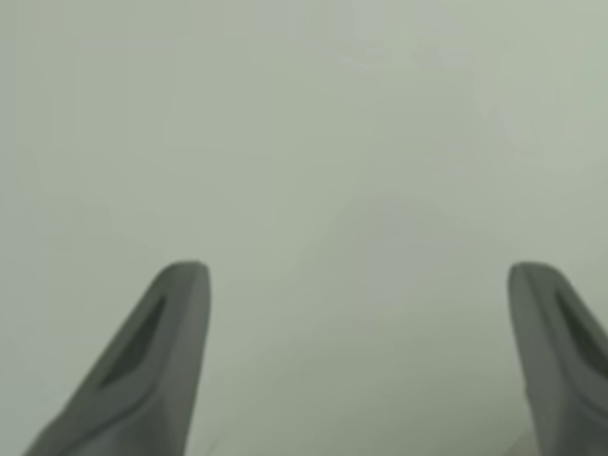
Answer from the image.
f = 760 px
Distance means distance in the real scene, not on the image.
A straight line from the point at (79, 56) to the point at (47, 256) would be 170mm long.
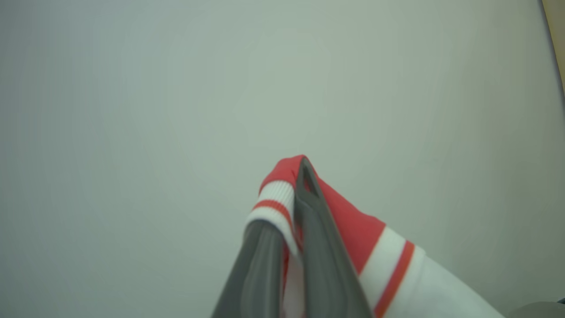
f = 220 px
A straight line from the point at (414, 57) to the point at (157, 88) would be 836mm long.
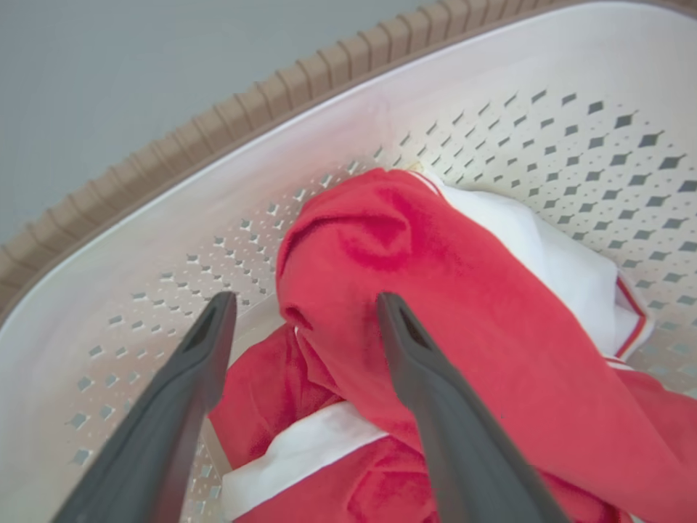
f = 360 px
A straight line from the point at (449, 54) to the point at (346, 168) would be 58mm long.
